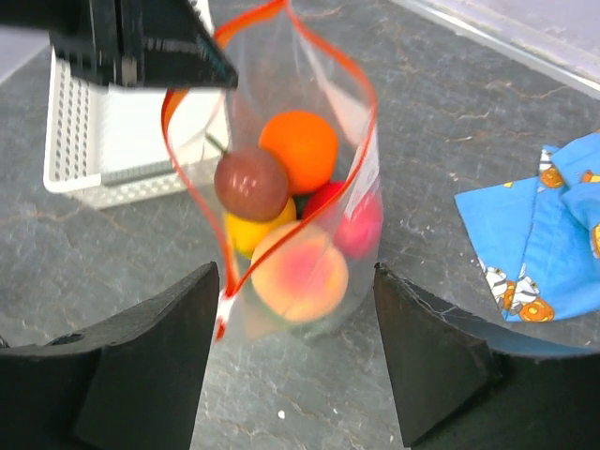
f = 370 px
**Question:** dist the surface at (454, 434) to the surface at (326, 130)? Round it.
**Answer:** 25 cm.

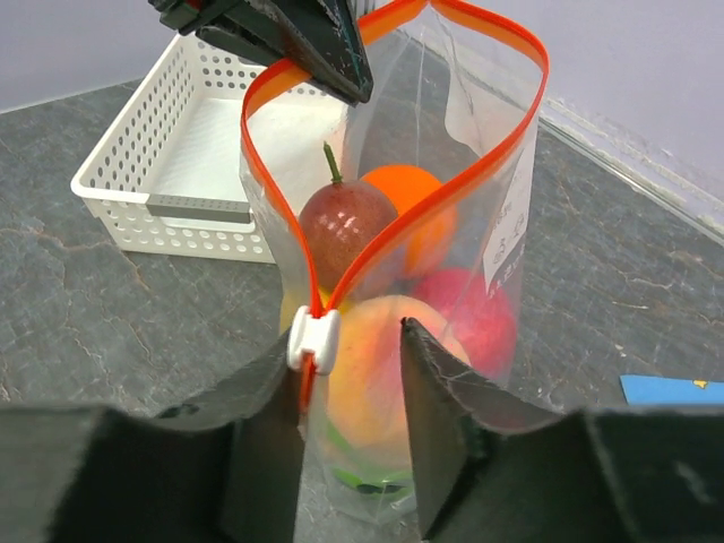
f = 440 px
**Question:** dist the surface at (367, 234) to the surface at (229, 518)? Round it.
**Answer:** 16 cm.

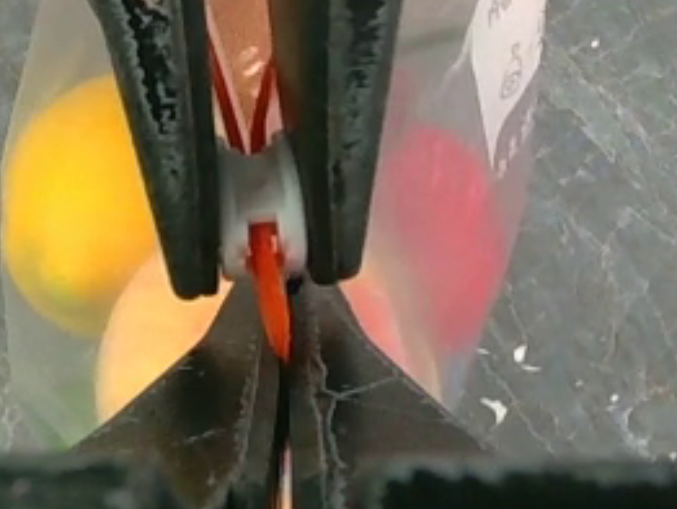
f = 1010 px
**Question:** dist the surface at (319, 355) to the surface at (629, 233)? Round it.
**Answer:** 35 cm.

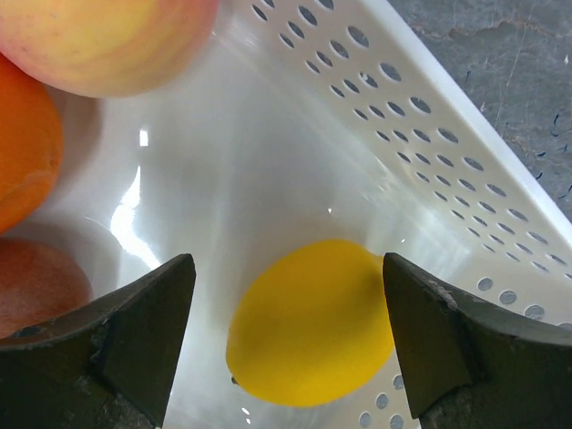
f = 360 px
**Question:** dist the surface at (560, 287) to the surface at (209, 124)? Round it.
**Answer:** 18 cm.

